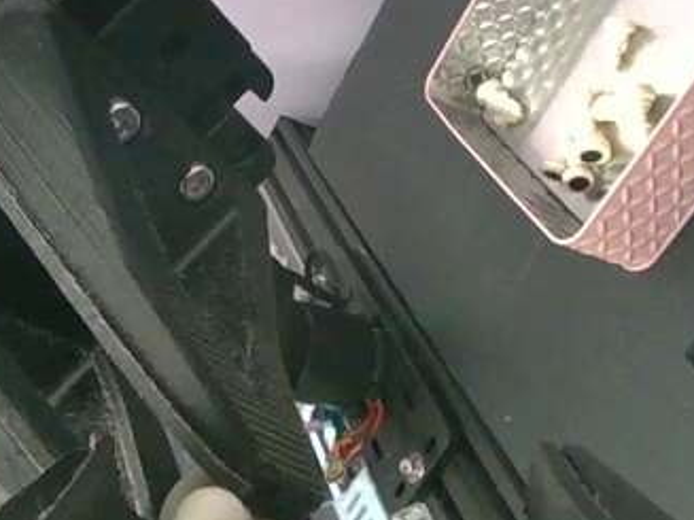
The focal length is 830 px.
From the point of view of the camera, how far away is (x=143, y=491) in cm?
11.6

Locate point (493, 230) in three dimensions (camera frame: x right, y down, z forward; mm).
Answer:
(85, -18, 489)

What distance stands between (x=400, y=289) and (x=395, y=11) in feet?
0.765

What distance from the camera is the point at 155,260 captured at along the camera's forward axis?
0.357 feet

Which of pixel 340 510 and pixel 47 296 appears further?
pixel 340 510

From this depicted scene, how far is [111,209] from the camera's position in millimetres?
107

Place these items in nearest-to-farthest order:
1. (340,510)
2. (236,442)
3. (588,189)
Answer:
(236,442)
(588,189)
(340,510)

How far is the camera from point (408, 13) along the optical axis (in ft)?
2.065

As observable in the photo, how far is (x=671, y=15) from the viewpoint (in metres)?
0.411

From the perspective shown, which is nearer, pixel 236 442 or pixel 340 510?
pixel 236 442

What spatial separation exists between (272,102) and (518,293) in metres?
0.390

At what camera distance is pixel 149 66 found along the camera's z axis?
15.4 centimetres

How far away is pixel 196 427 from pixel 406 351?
428 millimetres

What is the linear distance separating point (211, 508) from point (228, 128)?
8.6cm

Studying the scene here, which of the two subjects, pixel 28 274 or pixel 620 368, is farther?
pixel 620 368

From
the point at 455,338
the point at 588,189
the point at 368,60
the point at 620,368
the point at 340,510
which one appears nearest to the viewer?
the point at 620,368

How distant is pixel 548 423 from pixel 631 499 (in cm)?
35.8

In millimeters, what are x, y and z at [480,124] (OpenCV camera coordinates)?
(80, -82, 499)

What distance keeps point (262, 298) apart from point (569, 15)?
39.1 centimetres

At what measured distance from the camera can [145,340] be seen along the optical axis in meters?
0.103

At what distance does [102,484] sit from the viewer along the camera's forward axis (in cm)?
8.3

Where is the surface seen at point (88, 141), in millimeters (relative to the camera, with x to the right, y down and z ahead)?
(-35, -16, 109)

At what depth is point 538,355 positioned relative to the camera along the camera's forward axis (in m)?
0.438
